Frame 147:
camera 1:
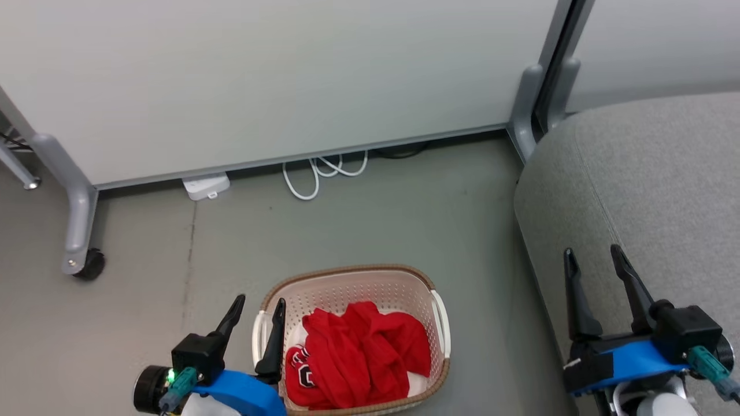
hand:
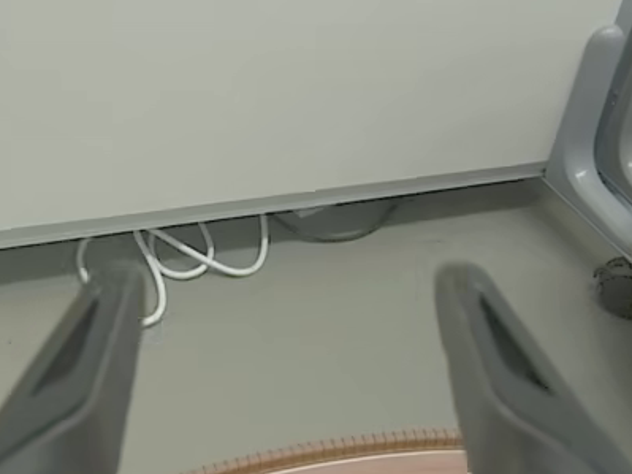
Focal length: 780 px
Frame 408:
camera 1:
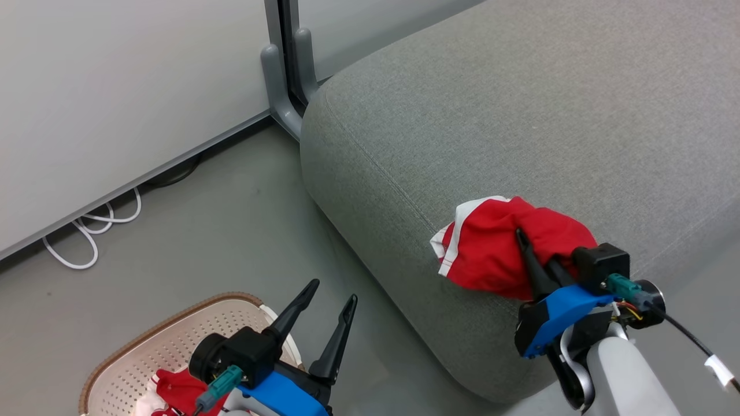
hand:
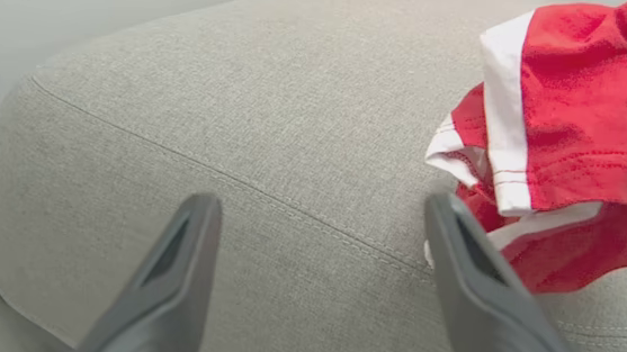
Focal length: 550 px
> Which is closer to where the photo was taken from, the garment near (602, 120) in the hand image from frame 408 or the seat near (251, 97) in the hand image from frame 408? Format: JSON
{"value": "garment"}
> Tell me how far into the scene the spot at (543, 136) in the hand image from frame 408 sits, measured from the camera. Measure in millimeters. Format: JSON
{"value_mm": 201}
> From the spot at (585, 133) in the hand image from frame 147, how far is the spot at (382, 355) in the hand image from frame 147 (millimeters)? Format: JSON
{"value_mm": 350}
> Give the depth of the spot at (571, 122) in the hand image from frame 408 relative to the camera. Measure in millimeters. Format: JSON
{"value_mm": 199}
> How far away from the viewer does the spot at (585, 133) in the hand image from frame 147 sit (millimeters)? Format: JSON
{"value_mm": 856}
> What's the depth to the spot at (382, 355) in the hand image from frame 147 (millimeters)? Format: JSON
{"value_mm": 730}
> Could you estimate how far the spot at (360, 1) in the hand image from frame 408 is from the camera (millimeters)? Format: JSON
{"value_mm": 704}
